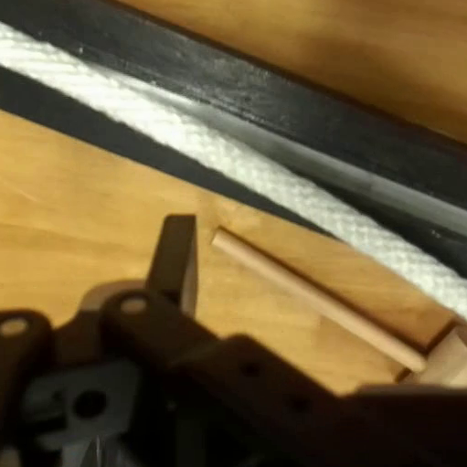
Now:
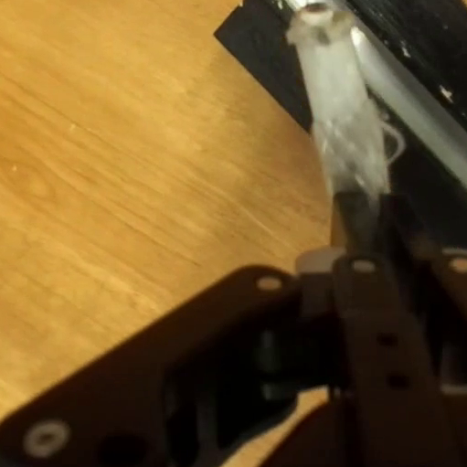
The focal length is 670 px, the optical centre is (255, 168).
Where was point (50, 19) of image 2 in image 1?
out of view
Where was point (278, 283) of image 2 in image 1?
on the gripper
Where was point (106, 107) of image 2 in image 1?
out of view
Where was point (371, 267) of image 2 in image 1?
on the gripper
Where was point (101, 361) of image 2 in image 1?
on the gripper
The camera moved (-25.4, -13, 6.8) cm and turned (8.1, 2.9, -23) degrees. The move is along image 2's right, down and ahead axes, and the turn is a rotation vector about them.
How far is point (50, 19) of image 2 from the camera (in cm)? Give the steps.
Same point in image 1: out of view, so can't triangulate
Depth by eye ≈ 30.1 cm
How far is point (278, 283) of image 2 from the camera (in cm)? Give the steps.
Same point in image 1: it moves with the camera, so can't triangulate
Depth by eye ≈ 11.9 cm
